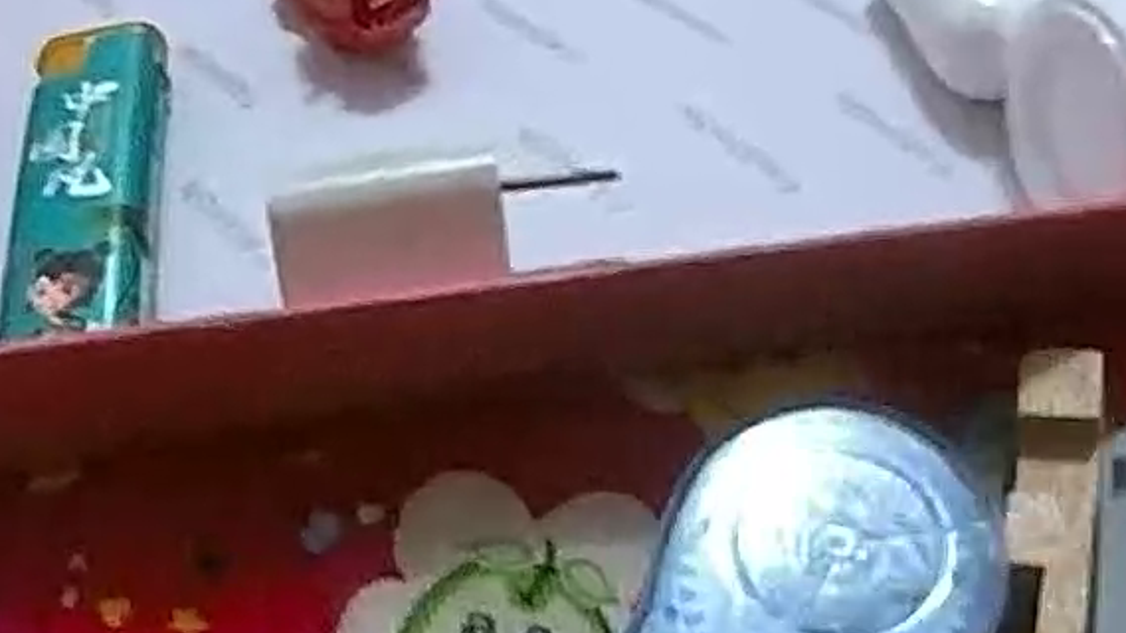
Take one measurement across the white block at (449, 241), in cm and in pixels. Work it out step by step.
Physical span: about 1.6 cm
Edges: (436, 157), (457, 287)
Span in pixels = sqrt((457 - 436)^2 + (287 - 157)^2) = 132 px
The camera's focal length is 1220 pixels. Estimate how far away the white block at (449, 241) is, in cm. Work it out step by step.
Depth = focal length * physical span / span in pixels = 1220 * 1.6 / 132 = 14.8 cm
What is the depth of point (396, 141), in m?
0.186
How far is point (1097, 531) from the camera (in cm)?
14.7
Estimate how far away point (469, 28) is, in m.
0.202
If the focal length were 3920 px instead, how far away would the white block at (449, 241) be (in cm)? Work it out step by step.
Depth = focal length * physical span / span in pixels = 3920 * 1.6 / 132 = 47.5 cm
